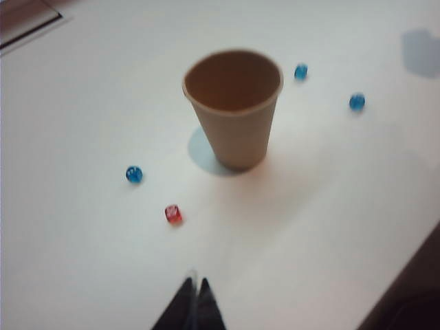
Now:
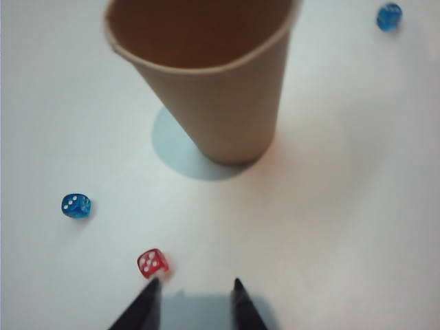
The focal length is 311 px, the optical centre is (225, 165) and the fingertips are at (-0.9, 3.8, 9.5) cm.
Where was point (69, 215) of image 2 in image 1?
[128, 179]
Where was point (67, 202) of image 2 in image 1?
[130, 170]
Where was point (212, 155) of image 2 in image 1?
[223, 161]
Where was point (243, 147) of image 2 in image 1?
[241, 158]
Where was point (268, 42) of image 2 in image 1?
[263, 104]
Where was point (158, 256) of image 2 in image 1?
[178, 209]
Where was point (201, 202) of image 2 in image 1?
[210, 187]
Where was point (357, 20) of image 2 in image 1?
[337, 100]
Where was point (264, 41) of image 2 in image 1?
[261, 102]
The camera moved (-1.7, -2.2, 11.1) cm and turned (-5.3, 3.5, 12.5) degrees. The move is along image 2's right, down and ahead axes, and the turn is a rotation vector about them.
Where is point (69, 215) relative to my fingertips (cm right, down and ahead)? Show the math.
In image 1: (128, 179)
Lens distortion: small
With the camera's turn undone = (128, 179) rotated by (5.3, -3.5, -12.5) degrees = (110, 174)
Disparity in x = 110 - 69 = 41 px
Pixels from centre = 110 - 225 = -115 px
Depth = (focal length * move right - pixels from centre * move ahead) / disparity = (311 * (-1.7) - (-115) * 11.1) / 41 = (-528.7 - (-1276.5)) / 41 = 747.8 / 41 = 18.2 cm
Right of the camera = (x - centre x) * depth / focal length = (69 - 225) * 18.2 / 311 = -9.1 cm
Down from the camera = (y - centre y) * depth / focal length = (215 - 165) * 18.2 / 311 = 2.9 cm
Offset = (right, down, depth) - fingertips = (-9.1, 2.9, 18.2) - (-0.9, 3.8, 9.5) = (-8.2, -0.9, 8.7) cm
If I closed now, would that point be between the fingertips? no
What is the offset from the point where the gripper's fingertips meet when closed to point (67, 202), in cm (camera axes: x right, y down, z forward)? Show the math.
In image 1: (130, 170)
Lens distortion: small
With the camera's turn undone = (130, 170) rotated by (5.3, -3.5, -12.5) degrees = (109, 164)
Disparity in x = 109 - 67 = 42 px
Pixels from centre = 109 - 225 = -116 px
Depth = (focal length * move right - pixels from centre * move ahead) / disparity = (311 * (-1.7) - (-116) * 11.1) / 42 = (-528.7 - (-1287.6)) / 42 = 758.9 / 42 = 18.1 cm
Right of the camera = (x - centre x) * depth / focal length = (67 - 225) * 18.1 / 311 = -9.2 cm
Down from the camera = (y - centre y) * depth / focal length = (202 - 165) * 18.1 / 311 = 2.2 cm
Offset = (right, down, depth) - fingertips = (-9.2, 2.2, 18.1) - (-0.9, 3.8, 9.5) = (-8.3, -1.6, 8.6) cm
If I closed now, would that point be between the fingertips? no
